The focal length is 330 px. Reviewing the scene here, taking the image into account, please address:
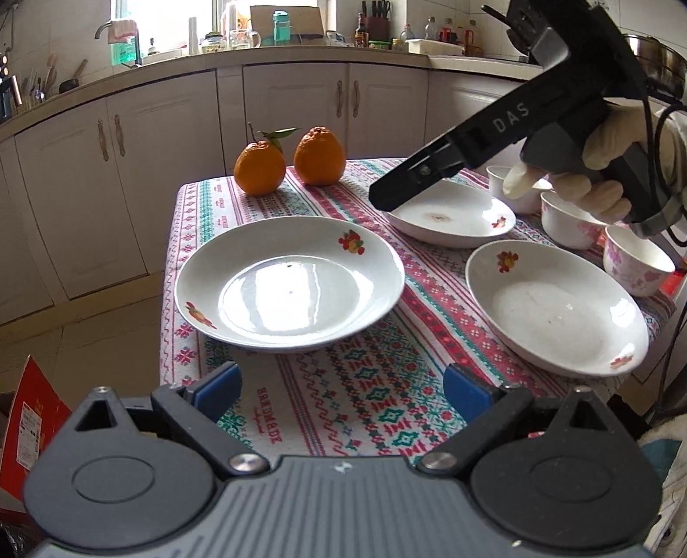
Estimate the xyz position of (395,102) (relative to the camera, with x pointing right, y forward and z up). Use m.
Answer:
(0.209, 1.165, 0.708)

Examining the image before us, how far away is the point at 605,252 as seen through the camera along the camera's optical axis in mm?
302

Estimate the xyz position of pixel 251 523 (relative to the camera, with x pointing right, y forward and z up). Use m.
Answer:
(-0.015, 0.041, -0.040)

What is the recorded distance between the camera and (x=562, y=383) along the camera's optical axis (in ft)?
0.625

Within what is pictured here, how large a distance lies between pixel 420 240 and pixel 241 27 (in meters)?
1.443

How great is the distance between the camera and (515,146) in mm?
904

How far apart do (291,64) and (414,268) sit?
0.968 m

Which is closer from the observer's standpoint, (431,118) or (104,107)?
(104,107)

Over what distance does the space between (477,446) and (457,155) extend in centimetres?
12.1

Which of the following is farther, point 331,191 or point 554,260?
point 331,191

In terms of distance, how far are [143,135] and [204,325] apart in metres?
0.964

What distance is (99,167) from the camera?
0.803m

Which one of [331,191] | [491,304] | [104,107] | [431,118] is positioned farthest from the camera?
[431,118]

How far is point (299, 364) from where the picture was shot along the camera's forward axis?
8.41 inches

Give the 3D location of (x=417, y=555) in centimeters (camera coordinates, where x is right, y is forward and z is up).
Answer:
(1.1, 3.5, -4.2)

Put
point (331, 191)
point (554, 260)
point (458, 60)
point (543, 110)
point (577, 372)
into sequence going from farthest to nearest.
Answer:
point (458, 60), point (331, 191), point (554, 260), point (577, 372), point (543, 110)

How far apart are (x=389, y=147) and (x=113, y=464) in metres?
1.373

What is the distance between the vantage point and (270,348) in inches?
7.14

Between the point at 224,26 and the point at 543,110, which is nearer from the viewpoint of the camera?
the point at 543,110

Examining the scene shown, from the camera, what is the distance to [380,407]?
18.7 centimetres

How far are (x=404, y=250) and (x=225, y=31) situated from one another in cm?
144.4

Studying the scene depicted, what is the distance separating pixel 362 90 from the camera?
1.083 m

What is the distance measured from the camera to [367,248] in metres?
0.299
